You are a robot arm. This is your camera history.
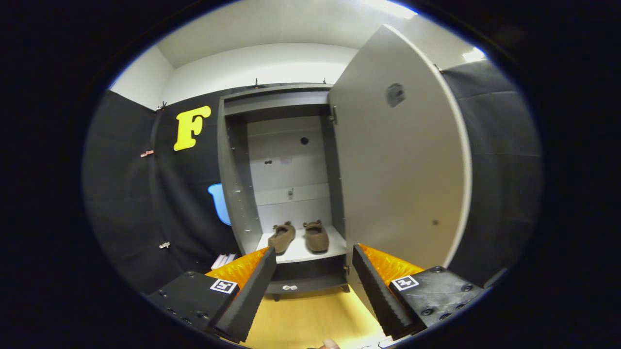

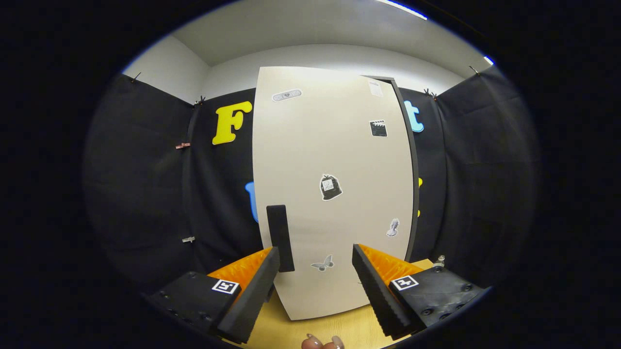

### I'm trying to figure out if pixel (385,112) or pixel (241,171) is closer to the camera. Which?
pixel (385,112)

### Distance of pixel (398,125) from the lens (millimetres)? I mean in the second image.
~303 mm

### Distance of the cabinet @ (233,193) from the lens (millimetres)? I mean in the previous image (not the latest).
~423 mm

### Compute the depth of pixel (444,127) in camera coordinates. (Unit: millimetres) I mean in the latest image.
~755 mm

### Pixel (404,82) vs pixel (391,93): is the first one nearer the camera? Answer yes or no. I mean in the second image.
no

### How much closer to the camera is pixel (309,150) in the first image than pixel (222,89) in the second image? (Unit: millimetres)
174 mm

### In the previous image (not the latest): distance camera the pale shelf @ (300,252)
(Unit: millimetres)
~493 mm

